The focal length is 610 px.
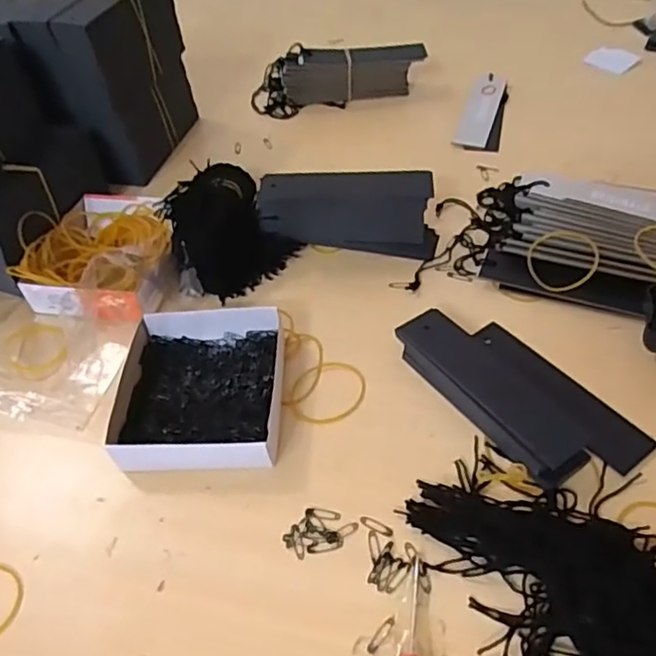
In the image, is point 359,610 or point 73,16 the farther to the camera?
point 73,16

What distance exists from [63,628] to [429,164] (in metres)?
0.447

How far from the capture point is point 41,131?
48.1 centimetres

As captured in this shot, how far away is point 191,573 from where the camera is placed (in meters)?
0.323

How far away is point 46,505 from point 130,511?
0.053m

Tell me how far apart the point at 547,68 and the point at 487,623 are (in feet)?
1.900

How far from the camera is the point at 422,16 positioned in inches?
30.31

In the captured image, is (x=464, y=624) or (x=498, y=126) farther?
(x=498, y=126)

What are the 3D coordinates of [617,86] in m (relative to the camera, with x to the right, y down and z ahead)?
(0.297, -0.247, 0.620)

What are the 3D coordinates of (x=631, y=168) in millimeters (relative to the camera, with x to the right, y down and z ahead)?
(264, -139, 526)

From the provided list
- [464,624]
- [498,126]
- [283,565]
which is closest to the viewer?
[464,624]

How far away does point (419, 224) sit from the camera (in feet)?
1.521

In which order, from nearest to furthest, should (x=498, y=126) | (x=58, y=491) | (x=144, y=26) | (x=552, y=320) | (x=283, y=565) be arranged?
(x=283, y=565) < (x=58, y=491) < (x=552, y=320) < (x=144, y=26) < (x=498, y=126)

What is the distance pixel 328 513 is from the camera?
33.6 cm

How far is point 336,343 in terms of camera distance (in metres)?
0.420

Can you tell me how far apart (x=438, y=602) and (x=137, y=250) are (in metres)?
0.321

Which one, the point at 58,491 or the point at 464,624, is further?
the point at 58,491

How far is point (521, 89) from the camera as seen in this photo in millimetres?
629

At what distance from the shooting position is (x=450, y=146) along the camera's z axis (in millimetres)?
566

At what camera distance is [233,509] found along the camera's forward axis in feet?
1.132

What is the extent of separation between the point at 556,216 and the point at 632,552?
0.800 ft

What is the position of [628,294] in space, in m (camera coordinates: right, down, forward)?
(0.200, -0.022, 0.404)

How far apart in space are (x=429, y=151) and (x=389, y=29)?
0.893 ft
